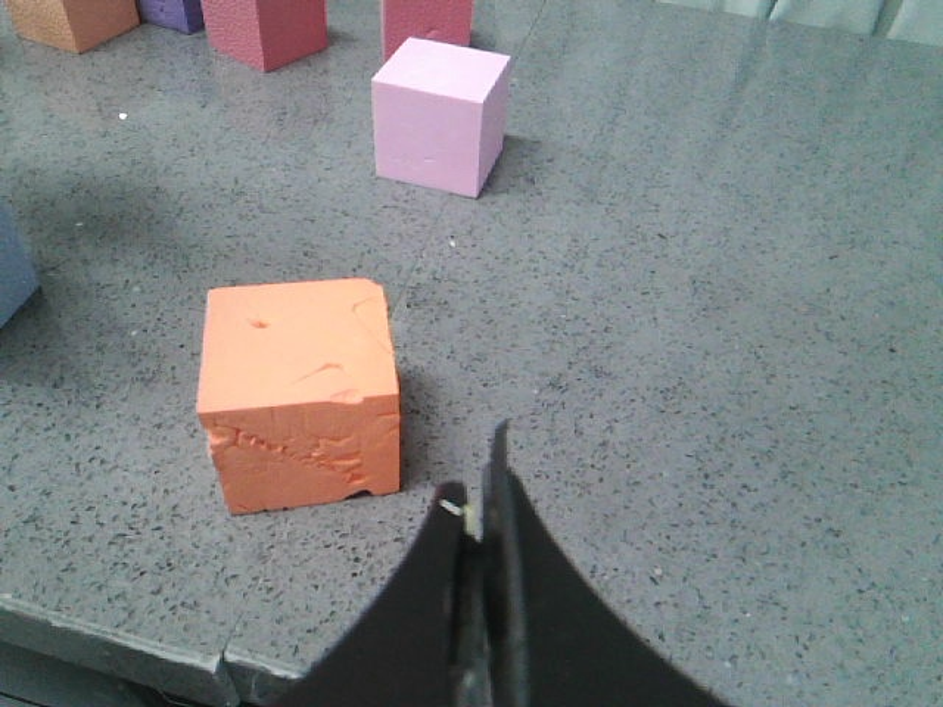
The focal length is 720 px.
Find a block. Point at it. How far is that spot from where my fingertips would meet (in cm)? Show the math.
Where the fingertips would meet: at (485, 535), depth ≈ 11.7 cm
Block: at (299, 386), depth ≈ 23.6 cm
Forward = object depth - fingertip depth = 23.6 - 11.7 = 11.9 cm
Right of the fingertips ≈ -5.7 cm
Down from the fingertips ≈ -1.6 cm
Straight-line distance = √(forward² + right² + down²) = √(11.9² + (-5.7)² + (-1.6)²) = 13.3 cm
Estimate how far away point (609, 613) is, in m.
0.077
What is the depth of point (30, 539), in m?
0.257
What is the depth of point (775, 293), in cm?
37.9
